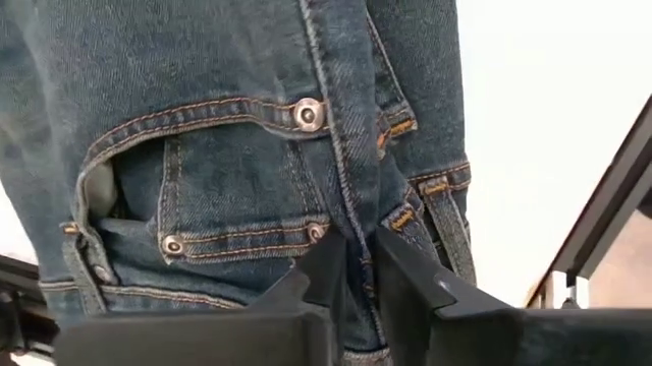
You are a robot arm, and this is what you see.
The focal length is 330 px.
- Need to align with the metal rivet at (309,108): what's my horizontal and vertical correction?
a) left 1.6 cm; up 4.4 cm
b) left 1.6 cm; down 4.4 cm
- a
